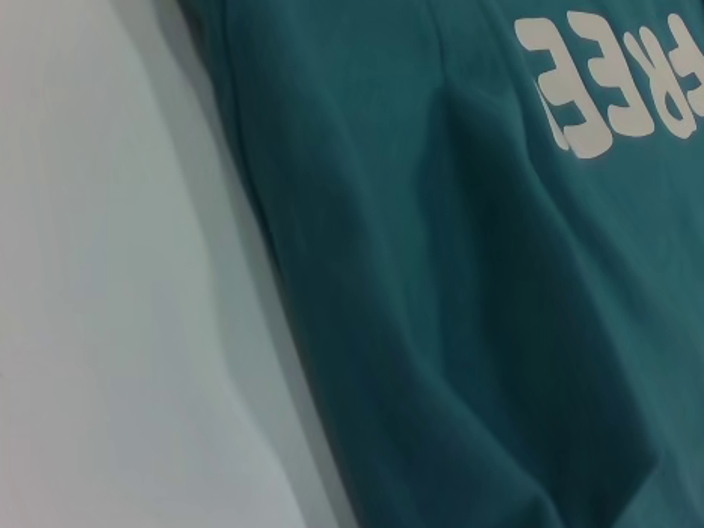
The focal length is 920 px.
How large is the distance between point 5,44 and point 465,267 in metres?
0.123

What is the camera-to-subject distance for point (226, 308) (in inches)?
7.66

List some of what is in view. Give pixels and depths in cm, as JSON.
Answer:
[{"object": "shirt", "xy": [487, 273], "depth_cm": 24.0}]

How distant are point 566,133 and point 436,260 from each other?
102 millimetres

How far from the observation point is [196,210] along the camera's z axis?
0.653 ft

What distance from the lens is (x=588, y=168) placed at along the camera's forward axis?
31.6 cm

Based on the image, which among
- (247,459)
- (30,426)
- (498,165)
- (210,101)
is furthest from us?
(498,165)

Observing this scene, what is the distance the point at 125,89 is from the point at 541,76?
0.169 metres

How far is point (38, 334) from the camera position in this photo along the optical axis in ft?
0.541

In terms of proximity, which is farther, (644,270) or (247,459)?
(644,270)

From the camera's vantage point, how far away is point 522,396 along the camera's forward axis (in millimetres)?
226

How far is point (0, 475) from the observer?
152 millimetres

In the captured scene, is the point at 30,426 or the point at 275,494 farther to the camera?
the point at 275,494

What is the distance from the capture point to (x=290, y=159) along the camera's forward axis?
0.200 meters

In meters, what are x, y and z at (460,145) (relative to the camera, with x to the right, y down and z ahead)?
(0.031, -0.033, 0.258)

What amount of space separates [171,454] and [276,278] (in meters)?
0.050

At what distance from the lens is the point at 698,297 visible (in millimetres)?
334

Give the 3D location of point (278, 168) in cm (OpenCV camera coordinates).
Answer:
(-1.6, -2.1, 20.1)
